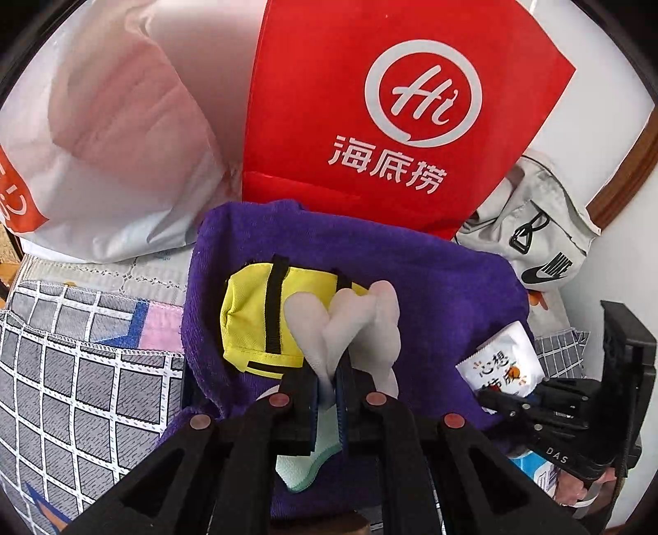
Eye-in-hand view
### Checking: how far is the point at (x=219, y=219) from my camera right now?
17.0 centimeters

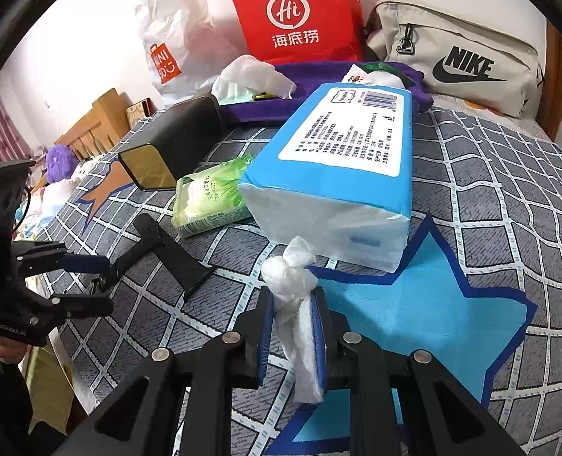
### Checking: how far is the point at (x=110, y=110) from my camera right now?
68.2 centimeters

